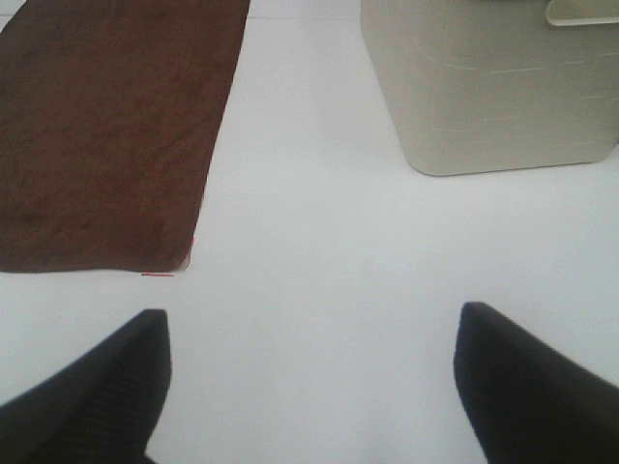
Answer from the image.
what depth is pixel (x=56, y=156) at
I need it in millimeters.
approximately 447 mm
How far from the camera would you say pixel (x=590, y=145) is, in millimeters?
approximately 423 mm
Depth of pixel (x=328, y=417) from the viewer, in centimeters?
approximately 30.9 cm
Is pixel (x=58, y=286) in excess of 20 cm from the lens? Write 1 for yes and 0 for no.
1
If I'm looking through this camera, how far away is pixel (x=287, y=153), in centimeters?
approximately 46.3 cm
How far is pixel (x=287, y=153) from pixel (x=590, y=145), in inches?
approximately 10.5 in
